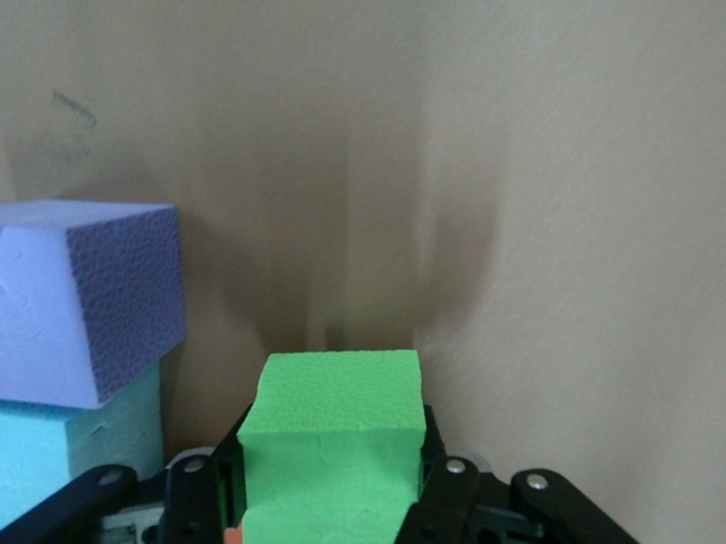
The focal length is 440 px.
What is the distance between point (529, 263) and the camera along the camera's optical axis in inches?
6.90

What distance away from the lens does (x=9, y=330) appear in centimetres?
13.9

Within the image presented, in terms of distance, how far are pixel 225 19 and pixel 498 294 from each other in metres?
0.150

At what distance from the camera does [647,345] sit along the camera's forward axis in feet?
0.586

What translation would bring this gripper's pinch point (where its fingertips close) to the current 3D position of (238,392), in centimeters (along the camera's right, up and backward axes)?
(-5.0, 0.8, -4.1)

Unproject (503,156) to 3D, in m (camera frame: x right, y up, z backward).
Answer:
(0.052, 0.045, -0.166)

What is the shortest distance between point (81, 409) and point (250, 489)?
7.5cm

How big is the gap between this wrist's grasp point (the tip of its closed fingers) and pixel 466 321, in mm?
71

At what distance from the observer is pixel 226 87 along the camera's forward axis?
0.170m

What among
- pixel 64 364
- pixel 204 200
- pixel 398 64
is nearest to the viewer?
pixel 64 364

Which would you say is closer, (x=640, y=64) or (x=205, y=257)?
(x=640, y=64)

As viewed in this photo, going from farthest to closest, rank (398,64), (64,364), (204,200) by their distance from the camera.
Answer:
(204,200)
(398,64)
(64,364)

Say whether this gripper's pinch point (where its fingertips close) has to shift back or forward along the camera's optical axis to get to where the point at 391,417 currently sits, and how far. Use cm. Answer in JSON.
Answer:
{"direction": "back", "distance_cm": 3.4}

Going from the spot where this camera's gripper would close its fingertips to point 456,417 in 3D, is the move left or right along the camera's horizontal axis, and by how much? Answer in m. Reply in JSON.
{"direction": "right", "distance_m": 0.051}

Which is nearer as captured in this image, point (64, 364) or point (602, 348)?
point (64, 364)

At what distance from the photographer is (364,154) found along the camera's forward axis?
171 millimetres

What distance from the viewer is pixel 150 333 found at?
0.565 ft

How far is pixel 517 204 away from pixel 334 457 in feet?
0.373

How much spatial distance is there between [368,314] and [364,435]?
0.228ft

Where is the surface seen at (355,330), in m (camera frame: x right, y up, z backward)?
(-0.005, -0.023, -0.190)

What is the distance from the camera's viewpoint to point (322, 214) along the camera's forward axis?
179 mm

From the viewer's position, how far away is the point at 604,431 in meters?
0.190

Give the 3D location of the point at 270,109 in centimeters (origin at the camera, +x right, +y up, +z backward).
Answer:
(-3.7, 6.5, -17.0)

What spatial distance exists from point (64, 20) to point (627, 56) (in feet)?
0.689

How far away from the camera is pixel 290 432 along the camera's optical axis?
0.408 ft

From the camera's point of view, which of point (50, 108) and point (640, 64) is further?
point (50, 108)

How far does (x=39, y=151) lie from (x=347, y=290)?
0.143 m
